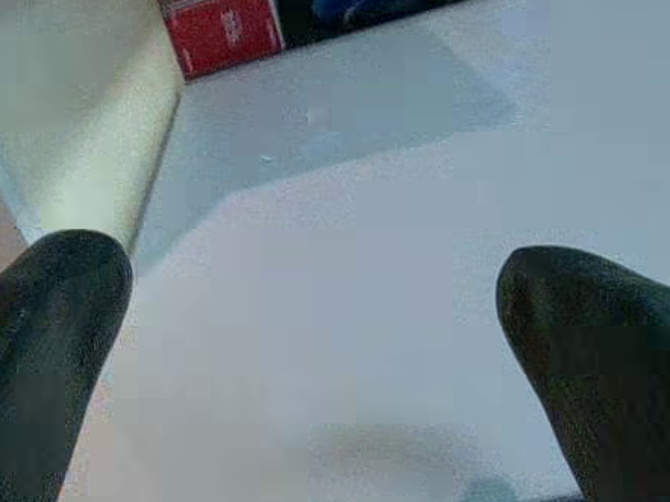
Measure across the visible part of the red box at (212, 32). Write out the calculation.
True span ≈ 13.1 cm
Edges: (174, 44), (275, 13)
Span in the image = √((275 - 174)² + (44 - 13)²) = 106 px
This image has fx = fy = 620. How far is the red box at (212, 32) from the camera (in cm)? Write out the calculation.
Depth = focal length × true span / span in the image = 620 × 13.1 / 106 = 76.6 cm
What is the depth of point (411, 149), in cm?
41.9
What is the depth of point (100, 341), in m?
0.093
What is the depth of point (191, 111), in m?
0.625
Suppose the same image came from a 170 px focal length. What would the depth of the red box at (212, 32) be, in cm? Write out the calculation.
Depth = focal length × true span / span in the image = 170 × 13.1 / 106 = 21.0 cm
